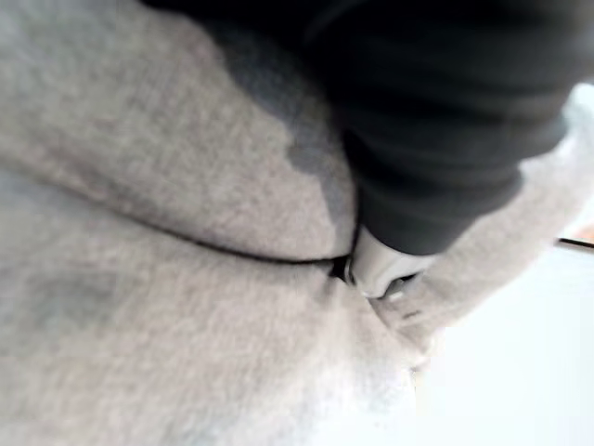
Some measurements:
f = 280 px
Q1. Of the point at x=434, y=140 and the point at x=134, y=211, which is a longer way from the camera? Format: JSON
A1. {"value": "point at x=134, y=211"}

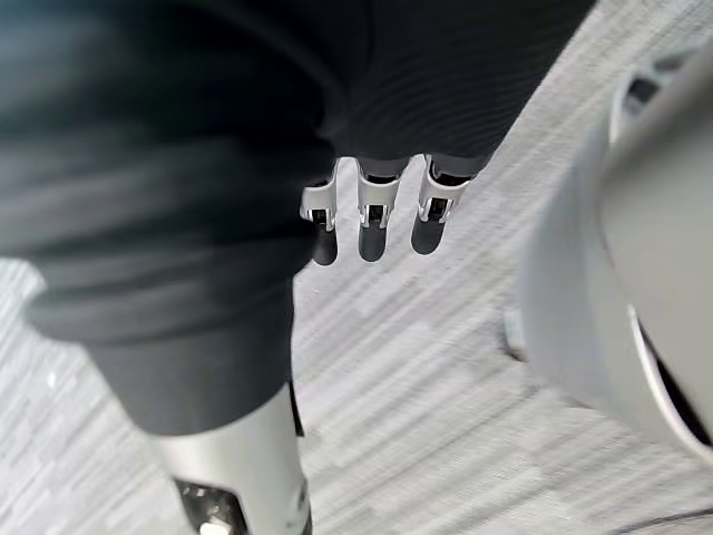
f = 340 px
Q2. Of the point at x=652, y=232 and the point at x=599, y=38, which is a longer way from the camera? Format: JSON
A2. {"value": "point at x=599, y=38"}

